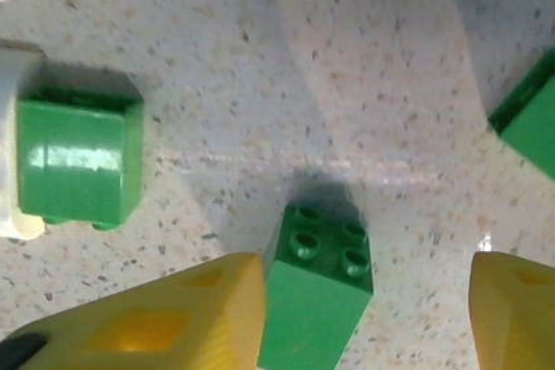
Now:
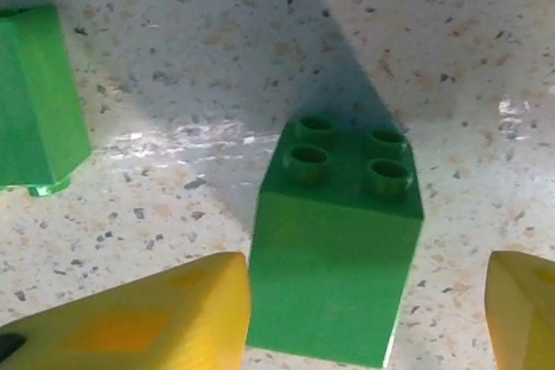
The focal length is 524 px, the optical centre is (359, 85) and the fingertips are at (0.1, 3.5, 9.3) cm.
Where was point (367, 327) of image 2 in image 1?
[322, 359]
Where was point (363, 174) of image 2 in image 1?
[338, 257]
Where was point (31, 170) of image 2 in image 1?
[105, 215]
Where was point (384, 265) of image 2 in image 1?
[343, 318]
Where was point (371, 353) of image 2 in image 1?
out of view
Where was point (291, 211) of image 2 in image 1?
[289, 275]
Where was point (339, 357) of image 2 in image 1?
out of view
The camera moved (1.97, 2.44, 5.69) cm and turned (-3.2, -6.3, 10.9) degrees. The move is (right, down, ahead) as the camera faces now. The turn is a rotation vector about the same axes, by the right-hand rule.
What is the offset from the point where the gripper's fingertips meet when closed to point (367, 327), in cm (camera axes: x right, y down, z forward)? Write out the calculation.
In image 1: (322, 359)
Lens distortion: small
With the camera's turn undone = (322, 359) rotated by (3.2, 6.3, -10.9) degrees = (428, 320)
Disparity in x = 428 − 367 = 61 px
Pixels from centre = 428 − 359 = 69 px
Depth = (focal length × move right − pixels from centre × move ahead) ÷ disparity = (524 × 1.97 − 69 × 5.69) ÷ 61 = (1032.28 − 392.61) ÷ 61 = 639.67 ÷ 61 = 10.5 cm
Right of the camera = (x − centre x) × depth ÷ focal length = (367 − 359) × 10.5 ÷ 524 = 0.2 cm
Down from the camera = (y − centre y) × depth ÷ focal length = (327 − 85) × 10.5 ÷ 524 = 4.8 cm
Offset = (right, down, depth) − fingertips = (0.2, 4.8, 10.5) − (0.1, 3.5, 9.3) = (0.1, 1.3, 1.2) cm
Between the fingers? maybe
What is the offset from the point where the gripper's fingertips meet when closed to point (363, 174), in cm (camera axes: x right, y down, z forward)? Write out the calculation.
In image 1: (338, 257)
Lens distortion: small
With the camera's turn undone = (338, 257) rotated by (3.2, 6.3, -10.9) degrees = (425, 221)
Disparity in x = 425 − 363 = 62 px
Pixels from centre = 425 − 359 = 66 px
Depth = (focal length × move right − pixels from centre × move ahead) ÷ disparity = (524 × 1.97 − 66 × 5.69) ÷ 62 = (1032.28 − 375.54) ÷ 62 = 656.74 ÷ 62 = 10.6 cm
Right of the camera = (x − centre x) × depth ÷ focal length = (363 − 359) × 10.6 ÷ 524 = 0.1 cm
Down from the camera = (y − centre y) × depth ÷ focal length = (174 − 85) × 10.6 ÷ 524 = 1.8 cm
Offset = (right, down, depth) − fingertips = (0.1, 1.8, 10.6) − (0.1, 3.5, 9.3) = (0.0, -1.7, 1.3) cm
Between the fingers? no
